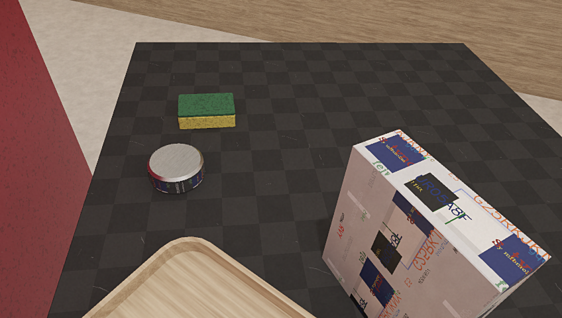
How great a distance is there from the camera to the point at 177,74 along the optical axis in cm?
80.3

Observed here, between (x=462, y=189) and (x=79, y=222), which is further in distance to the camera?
(x=79, y=222)

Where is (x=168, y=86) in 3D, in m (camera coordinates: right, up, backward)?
(-0.238, 0.154, -0.767)

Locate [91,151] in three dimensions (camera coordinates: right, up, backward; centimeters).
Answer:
(-100.3, 4.0, -191.2)

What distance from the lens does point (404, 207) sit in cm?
31.3

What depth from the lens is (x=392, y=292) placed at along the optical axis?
1.212 feet

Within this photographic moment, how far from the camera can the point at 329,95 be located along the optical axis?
30.93 inches

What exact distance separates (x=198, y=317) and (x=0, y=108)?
2.054ft

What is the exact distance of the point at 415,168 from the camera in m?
0.33

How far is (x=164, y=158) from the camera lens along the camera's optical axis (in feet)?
1.85

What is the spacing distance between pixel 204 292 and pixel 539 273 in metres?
0.46

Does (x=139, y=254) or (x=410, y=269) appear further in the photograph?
(x=139, y=254)

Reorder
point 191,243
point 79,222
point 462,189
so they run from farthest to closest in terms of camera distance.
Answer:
point 79,222 → point 191,243 → point 462,189

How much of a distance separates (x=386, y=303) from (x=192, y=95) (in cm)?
50.0

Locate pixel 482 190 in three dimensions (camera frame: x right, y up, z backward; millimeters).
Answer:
(340, -53, -610)

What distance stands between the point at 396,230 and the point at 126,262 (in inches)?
13.54

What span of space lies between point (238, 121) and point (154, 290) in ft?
1.16

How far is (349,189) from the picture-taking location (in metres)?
0.38

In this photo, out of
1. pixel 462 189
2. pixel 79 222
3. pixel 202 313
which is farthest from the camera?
pixel 79 222

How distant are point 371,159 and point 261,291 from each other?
22.1cm

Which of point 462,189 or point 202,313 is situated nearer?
point 462,189

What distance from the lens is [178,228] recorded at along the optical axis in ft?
1.68

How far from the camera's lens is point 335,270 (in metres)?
0.47
